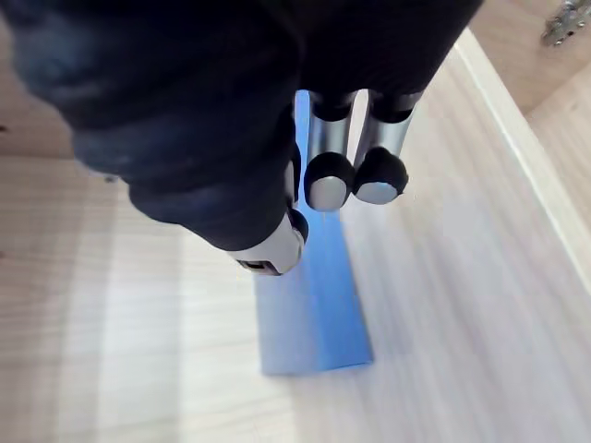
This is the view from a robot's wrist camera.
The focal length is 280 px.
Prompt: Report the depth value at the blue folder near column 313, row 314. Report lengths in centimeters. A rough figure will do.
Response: The blue folder near column 313, row 314 sits about 22 cm away.

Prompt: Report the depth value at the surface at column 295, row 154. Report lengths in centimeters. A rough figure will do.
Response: The surface at column 295, row 154 sits about 10 cm away.

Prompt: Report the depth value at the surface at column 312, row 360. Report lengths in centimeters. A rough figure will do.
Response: The surface at column 312, row 360 sits about 22 cm away.

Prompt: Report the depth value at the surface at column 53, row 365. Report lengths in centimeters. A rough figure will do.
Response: The surface at column 53, row 365 sits about 32 cm away.

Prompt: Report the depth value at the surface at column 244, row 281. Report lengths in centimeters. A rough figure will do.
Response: The surface at column 244, row 281 sits about 44 cm away.

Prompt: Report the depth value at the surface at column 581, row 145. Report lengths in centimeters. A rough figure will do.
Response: The surface at column 581, row 145 sits about 37 cm away.

